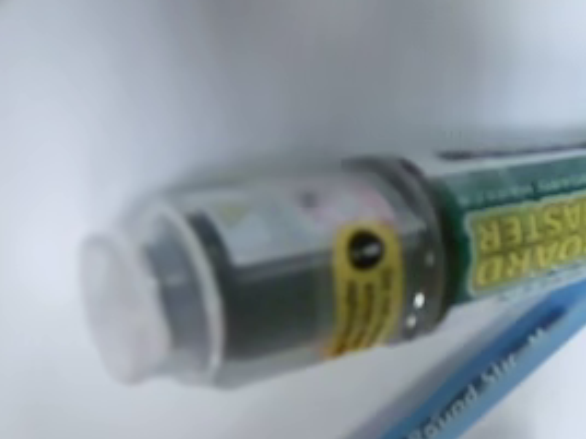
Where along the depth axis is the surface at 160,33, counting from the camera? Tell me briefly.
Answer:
That's 0.079 m.
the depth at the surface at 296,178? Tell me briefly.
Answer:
It's 0.079 m away.
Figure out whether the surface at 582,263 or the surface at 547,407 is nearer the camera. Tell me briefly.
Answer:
The surface at 582,263 is nearer.
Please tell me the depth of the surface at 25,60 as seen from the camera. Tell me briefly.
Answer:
Estimated at 0.074 m.
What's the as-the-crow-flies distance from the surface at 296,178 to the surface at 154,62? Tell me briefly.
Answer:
Approximately 0.017 m.
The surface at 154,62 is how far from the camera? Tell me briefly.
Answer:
Somewhere near 0.079 m.
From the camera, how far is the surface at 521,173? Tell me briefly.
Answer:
Estimated at 0.089 m.
